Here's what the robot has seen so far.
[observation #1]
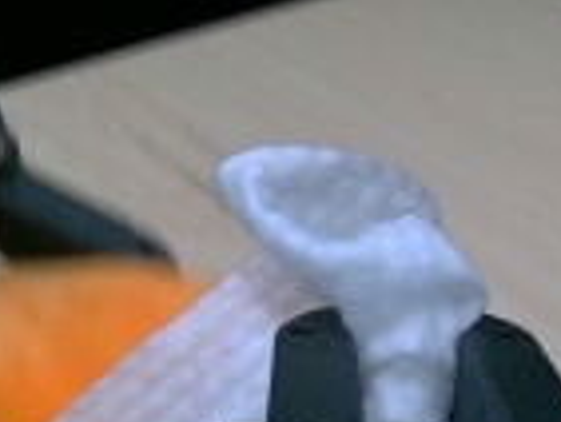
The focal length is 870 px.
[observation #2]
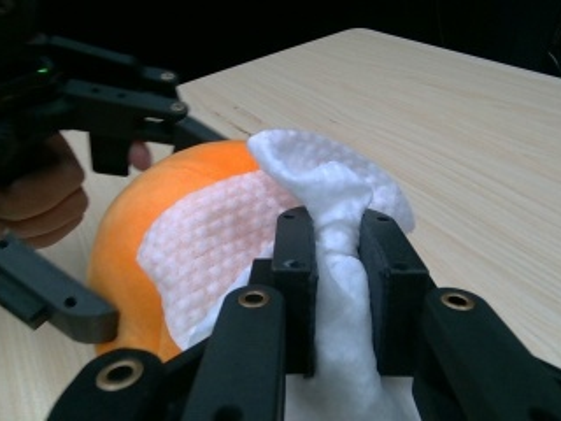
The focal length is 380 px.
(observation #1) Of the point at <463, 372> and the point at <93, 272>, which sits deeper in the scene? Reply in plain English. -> When the point at <463, 372> and the point at <93, 272> are compared by camera distance, the farther is the point at <93, 272>.
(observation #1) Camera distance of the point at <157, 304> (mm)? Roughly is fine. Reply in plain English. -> In camera coordinates, the point at <157, 304> has a depth of 158 mm.
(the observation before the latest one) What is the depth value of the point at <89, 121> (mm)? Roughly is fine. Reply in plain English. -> Relative to the camera, the point at <89, 121> sits at a depth of 490 mm.
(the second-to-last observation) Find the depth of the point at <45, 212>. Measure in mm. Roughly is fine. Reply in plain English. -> The picture puts the point at <45, 212> at a depth of 167 mm.
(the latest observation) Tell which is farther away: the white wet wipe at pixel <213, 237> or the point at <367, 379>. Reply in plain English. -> Comparing the white wet wipe at pixel <213, 237> with the point at <367, 379>, the object at greater depth is the white wet wipe at pixel <213, 237>.
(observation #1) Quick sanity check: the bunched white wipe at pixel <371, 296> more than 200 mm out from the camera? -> Nope.
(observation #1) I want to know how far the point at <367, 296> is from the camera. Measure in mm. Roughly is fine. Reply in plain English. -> The picture puts the point at <367, 296> at a depth of 110 mm.
